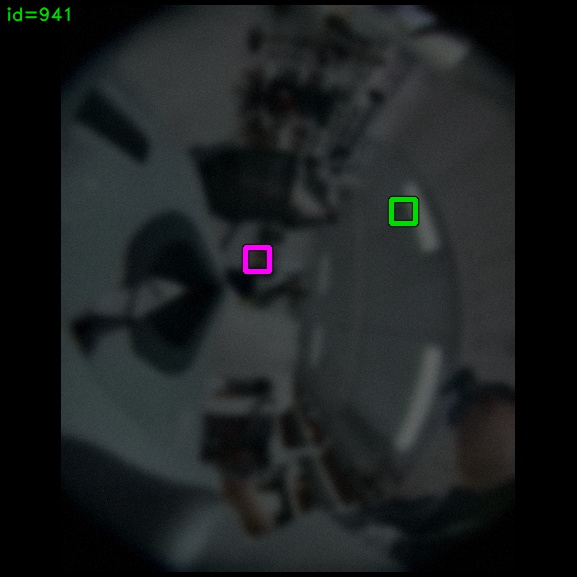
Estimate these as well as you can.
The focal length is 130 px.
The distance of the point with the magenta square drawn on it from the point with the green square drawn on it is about 5.0 m.
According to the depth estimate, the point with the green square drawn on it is 1.8 m from the camera.
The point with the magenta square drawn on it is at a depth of 5.4 m.
